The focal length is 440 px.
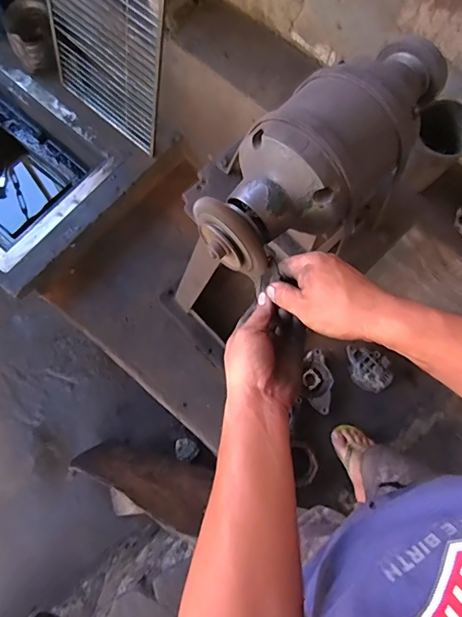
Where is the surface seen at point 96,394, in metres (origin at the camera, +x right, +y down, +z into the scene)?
(-0.700, 0.440, 2.277)

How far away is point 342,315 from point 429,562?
0.664 ft

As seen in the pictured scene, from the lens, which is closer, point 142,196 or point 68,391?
point 142,196

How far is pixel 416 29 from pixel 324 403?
3.302 ft

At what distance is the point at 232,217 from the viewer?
0.490 metres

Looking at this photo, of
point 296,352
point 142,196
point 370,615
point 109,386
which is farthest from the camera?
point 109,386

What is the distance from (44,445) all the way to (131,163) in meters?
1.430

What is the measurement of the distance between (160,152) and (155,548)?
4.409 feet

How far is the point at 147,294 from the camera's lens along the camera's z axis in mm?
1481

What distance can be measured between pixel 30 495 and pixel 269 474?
2052mm

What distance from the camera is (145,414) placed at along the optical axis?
229.0cm

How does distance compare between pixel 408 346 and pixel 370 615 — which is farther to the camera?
pixel 408 346

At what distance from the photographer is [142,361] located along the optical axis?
1.411 m

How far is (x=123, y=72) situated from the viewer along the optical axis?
3.869ft

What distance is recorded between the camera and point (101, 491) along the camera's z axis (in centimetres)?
207.8

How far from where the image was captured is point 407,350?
0.429 meters

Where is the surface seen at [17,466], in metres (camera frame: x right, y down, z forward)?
(-1.019, 0.743, 2.107)

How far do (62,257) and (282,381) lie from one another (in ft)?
3.551

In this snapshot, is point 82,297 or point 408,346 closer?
point 408,346

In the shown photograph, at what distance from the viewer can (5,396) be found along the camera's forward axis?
7.029ft

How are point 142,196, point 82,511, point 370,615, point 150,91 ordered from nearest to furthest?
1. point 370,615
2. point 150,91
3. point 142,196
4. point 82,511

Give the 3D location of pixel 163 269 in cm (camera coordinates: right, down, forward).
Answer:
(-23.3, -13.6, 147.9)

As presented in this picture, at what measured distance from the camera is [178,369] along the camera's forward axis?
141.6 centimetres
